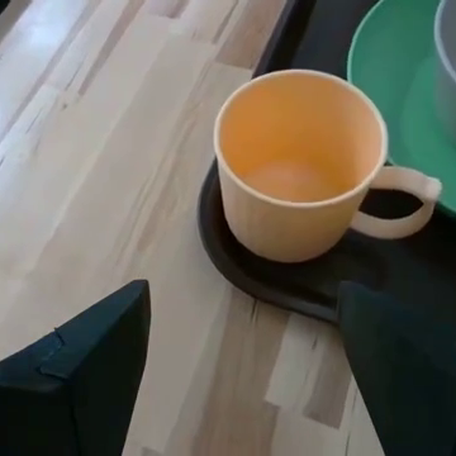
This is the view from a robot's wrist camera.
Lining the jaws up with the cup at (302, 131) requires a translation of 4.2 centimeters right and 2.8 centimeters up.
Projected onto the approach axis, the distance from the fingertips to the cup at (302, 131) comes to 15.5 centimeters.
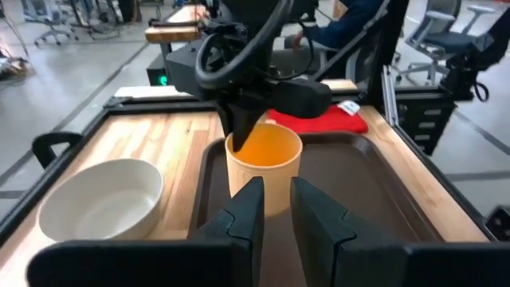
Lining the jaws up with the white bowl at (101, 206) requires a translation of 27.8 centimeters left and 19.3 centimeters down.
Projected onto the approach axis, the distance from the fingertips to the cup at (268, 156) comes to 21.7 centimeters.
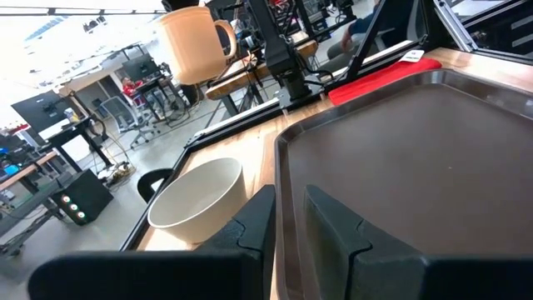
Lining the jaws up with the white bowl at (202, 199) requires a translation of 13.6 centimeters left and 20.3 centimeters down.
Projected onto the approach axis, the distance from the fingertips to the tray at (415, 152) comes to 25.4 centimeters.
